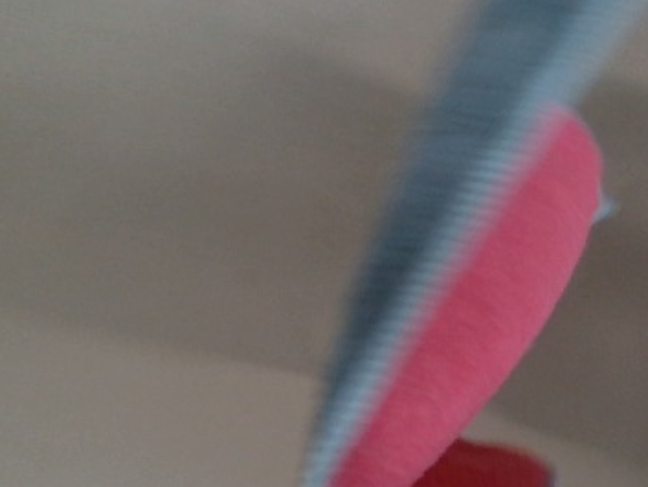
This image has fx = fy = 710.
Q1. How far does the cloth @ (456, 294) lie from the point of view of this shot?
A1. 15.4 centimetres

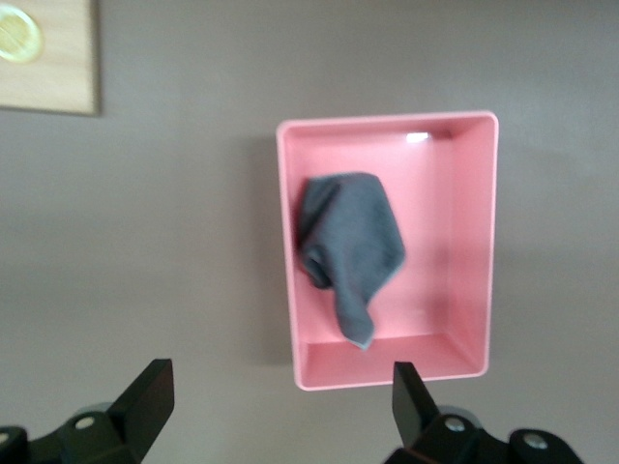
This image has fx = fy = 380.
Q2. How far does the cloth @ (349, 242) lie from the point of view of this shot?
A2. 49.5 centimetres

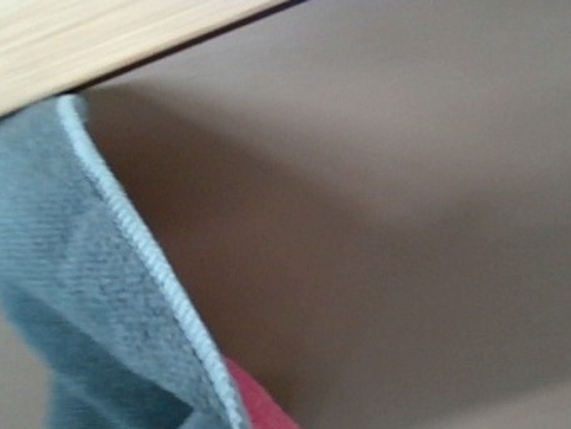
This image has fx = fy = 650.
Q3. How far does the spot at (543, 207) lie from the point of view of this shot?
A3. 19.4 centimetres

